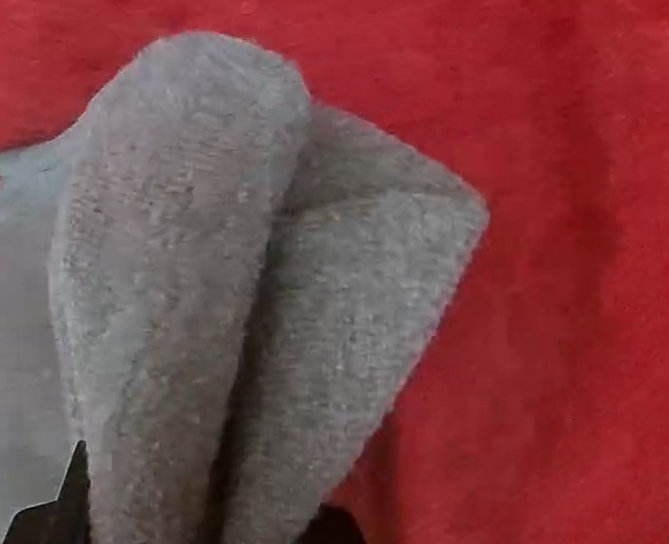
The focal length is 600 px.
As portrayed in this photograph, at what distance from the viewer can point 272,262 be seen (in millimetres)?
101

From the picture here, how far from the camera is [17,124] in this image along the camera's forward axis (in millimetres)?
204

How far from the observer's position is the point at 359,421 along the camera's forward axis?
98 millimetres

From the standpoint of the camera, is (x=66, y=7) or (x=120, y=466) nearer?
(x=120, y=466)

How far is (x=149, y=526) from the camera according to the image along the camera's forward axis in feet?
0.284

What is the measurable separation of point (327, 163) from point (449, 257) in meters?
0.027

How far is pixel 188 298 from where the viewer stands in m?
0.094

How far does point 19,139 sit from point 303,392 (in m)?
0.181

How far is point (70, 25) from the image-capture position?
0.545ft

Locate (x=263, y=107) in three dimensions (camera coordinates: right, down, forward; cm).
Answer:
(-1.2, -2.9, 10.4)

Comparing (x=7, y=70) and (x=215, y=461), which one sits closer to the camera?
(x=215, y=461)

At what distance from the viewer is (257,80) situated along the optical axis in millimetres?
105

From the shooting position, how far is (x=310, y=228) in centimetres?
10.2

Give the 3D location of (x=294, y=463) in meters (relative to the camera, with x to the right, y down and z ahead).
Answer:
(-0.006, 0.031, 0.094)

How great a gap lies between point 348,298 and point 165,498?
0.144ft

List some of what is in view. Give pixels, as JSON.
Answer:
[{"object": "red cloth", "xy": [635, 35]}]

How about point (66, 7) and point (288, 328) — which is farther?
point (66, 7)
